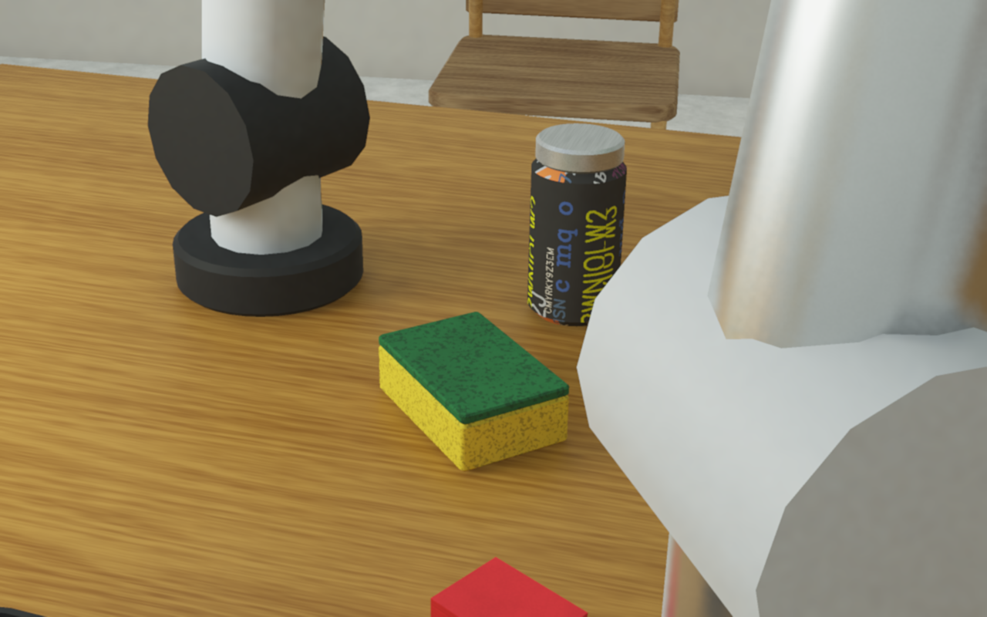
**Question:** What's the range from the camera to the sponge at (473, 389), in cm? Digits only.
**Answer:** 71.0

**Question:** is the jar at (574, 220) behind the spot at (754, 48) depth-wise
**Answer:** No.

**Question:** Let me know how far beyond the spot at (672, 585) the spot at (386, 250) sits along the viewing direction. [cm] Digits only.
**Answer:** 56.2

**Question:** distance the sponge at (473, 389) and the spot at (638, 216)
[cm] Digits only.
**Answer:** 36.1

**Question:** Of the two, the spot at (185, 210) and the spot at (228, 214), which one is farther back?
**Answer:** spot at (185, 210)

